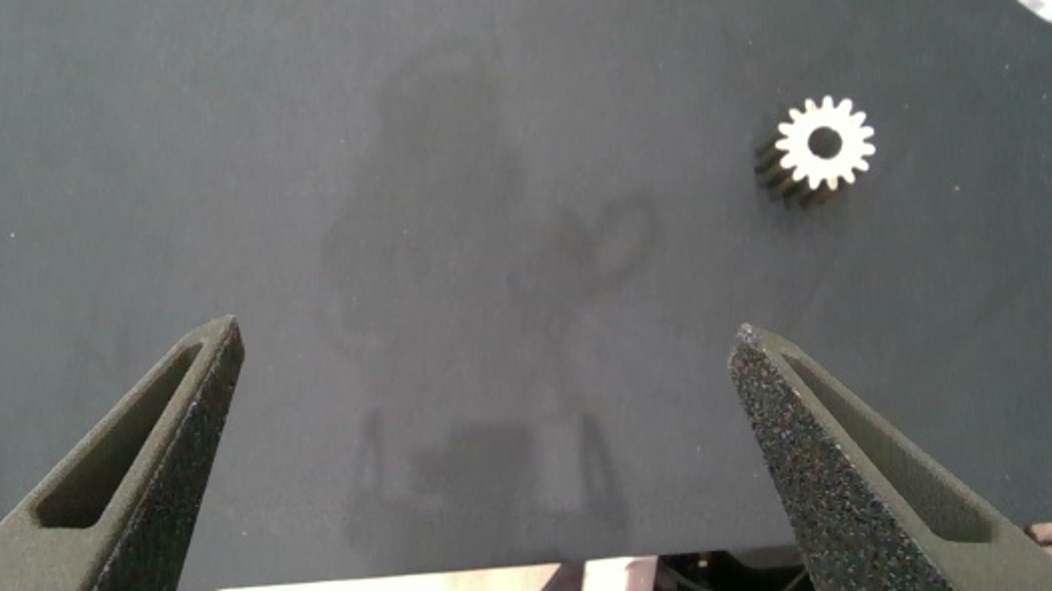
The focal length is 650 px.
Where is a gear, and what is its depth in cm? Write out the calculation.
Location: (814, 161)
Opposite edges: (787, 122), (848, 183)
Apparent span = sqrt((848 - 787)**2 + (183 - 122)**2) = 86 px
True span ~ 3.8 cm
Depth = focal length * true span / apparent span = 650 * 3.8 / 86 = 28.7 cm
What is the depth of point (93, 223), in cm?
33.5
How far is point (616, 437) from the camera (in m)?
0.31
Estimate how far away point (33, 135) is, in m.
0.34
